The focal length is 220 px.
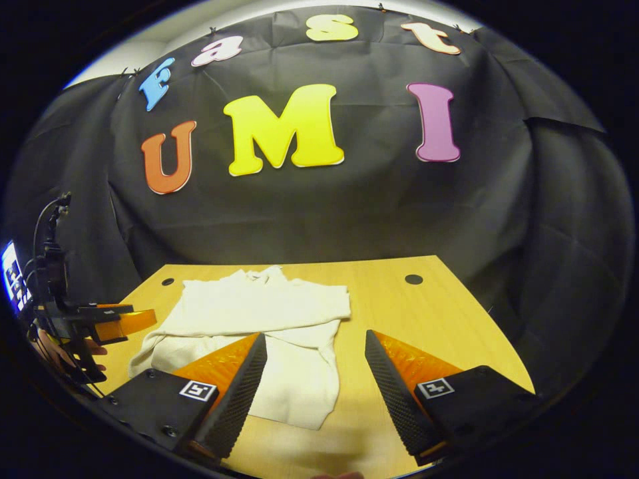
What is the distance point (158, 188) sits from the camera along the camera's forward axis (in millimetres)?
660

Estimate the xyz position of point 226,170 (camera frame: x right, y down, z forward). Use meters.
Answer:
(-0.301, -0.257, 0.616)

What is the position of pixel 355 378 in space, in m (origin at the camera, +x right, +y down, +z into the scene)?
(0.058, 0.251, 0.271)

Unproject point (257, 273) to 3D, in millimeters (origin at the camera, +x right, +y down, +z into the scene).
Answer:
(-196, 123, 649)

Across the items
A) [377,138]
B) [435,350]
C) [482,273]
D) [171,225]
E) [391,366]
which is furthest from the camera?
[171,225]

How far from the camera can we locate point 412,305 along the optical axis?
17.31 inches

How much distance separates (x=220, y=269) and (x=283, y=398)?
594 millimetres

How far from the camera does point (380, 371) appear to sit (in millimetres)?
101

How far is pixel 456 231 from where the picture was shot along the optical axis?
1.978ft

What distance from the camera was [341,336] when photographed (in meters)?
0.371

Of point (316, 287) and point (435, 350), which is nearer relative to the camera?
point (435, 350)

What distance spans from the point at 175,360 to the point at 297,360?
0.250 metres

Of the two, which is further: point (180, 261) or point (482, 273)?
point (180, 261)

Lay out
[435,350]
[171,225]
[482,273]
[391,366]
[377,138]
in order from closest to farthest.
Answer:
1. [391,366]
2. [435,350]
3. [377,138]
4. [482,273]
5. [171,225]

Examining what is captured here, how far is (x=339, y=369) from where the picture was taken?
0.292 m

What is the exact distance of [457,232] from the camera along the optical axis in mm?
603

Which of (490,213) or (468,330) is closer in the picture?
(468,330)

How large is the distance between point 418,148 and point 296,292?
57.2cm

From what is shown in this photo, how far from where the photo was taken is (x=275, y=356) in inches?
13.05

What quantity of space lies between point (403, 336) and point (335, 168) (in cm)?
51.3

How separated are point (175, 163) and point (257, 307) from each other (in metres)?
0.654

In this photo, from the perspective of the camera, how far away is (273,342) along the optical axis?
1.210ft

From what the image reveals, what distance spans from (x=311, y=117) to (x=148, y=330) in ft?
2.655
